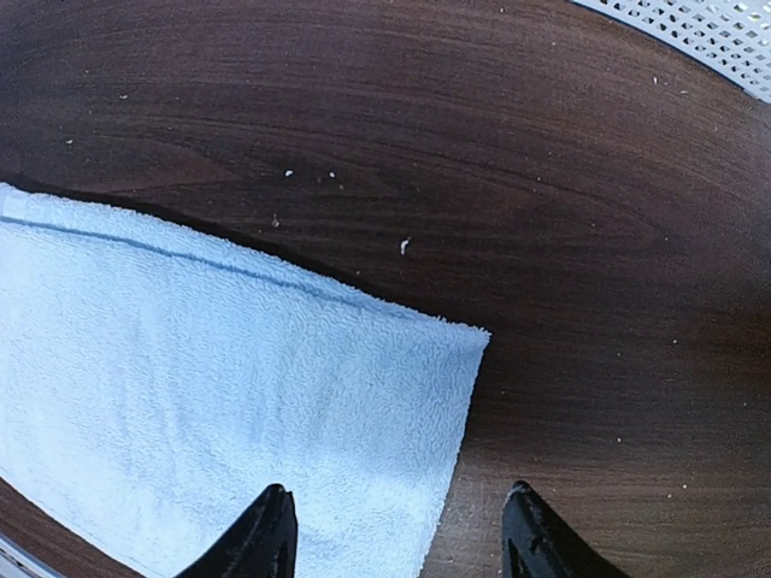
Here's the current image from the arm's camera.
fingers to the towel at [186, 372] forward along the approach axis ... 7.5 cm.
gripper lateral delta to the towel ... 9.5 cm left.
